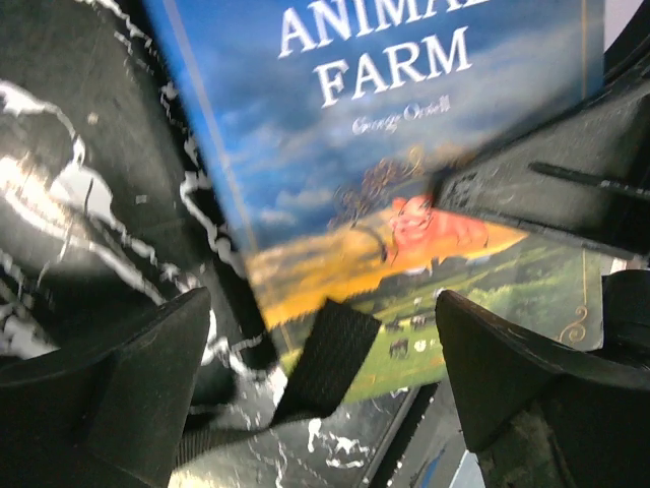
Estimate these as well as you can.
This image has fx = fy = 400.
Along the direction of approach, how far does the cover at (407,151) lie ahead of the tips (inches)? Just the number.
1.5

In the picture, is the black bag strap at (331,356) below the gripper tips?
yes

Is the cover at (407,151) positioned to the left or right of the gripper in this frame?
right

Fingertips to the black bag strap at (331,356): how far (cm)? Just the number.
3.5

